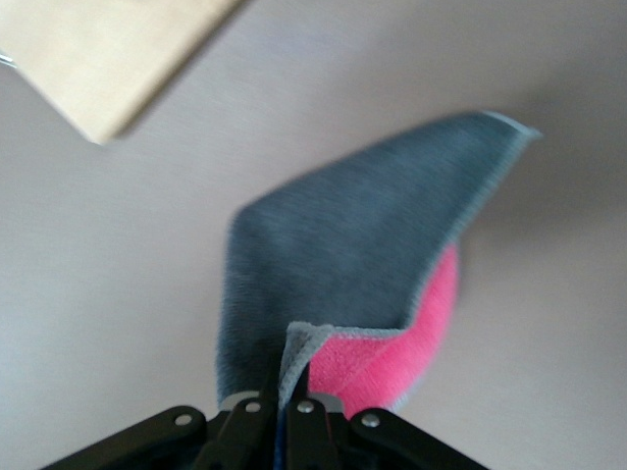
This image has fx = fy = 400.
If I drew a straight line from the point at 571,100 to the cloth seen at 346,244, how long would it be?
14.0cm
Quick sanity check: the cloth seen at 346,244 more than 40cm out from the camera? Return a boolean.
False
Range to the point at 72,35?
20.2cm
What's the depth to the point at 297,278?
22.1cm
How far back from the point at 571,100 is the point at 17,398 along the optical axis?
13.4cm
Depth reading at the point at 259,128?
22.5cm
Please verify whether the lens is less than 10cm from the point at 509,69. Return a boolean.
False
I need the actual distance from the point at 259,128 to the point at 17,398, not the on-screen one.
31.7cm
